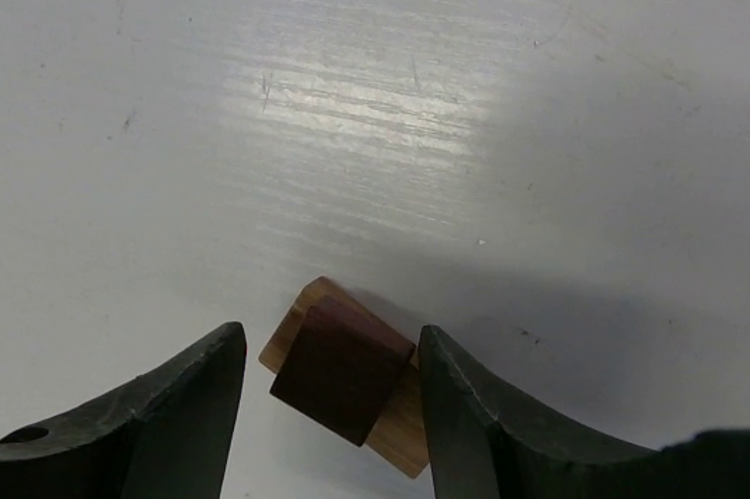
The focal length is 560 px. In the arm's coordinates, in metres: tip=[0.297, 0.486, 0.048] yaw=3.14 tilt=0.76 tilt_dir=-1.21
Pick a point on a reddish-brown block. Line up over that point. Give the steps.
Reddish-brown block: pixel (346, 362)
Spot straight below the gripper: (329, 339)
Gap right in the image ~ 0.007 m
Gap up in the image ~ -0.003 m
Image right, in the arm's axes = (cos(yaw), sin(yaw)) = (cos(3.14), sin(3.14)) = (-1.000, 0.002)
Image up, in the arm's axes = (-sin(yaw), cos(yaw)) = (-0.002, -1.000)
Move = gap right * image right + gap up * image up = 0.007 * (-1.000, 0.002) + (-0.003) * (-0.002, -1.000) = (-0.007, 0.003) m
Goal = tip + move = (0.297, 0.486) + (-0.007, 0.003) = (0.290, 0.489) m
Length of the move = sqrt((-0.007)**2 + 0.003**2) = 0.008 m
Lined up to begin with (within 0.02 m)? 0.008 < 0.02, so yes
